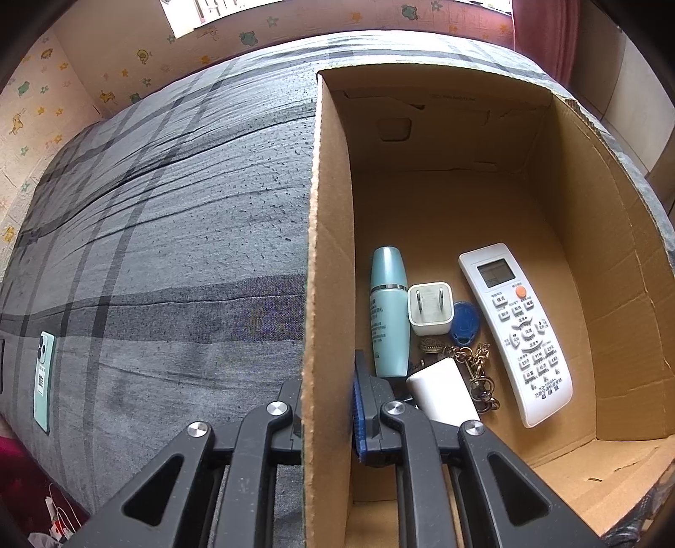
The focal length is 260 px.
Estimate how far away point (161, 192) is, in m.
0.298
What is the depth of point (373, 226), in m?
0.211
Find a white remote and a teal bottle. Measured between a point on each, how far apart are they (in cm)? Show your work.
White remote: pixel (514, 332), depth ≈ 13.8 cm
Teal bottle: pixel (390, 312), depth ≈ 15.7 cm
Offset across the image ≈ 8.5 cm
Depth offset = 15.7 - 13.8 = 1.9 cm
Straight-line distance = √(offset across the image² + depth offset²) = √(8.5² + 1.9²) = 8.7 cm
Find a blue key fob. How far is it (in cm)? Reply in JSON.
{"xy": [464, 322], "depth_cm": 16.4}
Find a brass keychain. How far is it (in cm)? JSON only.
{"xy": [476, 366], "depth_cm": 14.1}
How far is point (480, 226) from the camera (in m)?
0.196
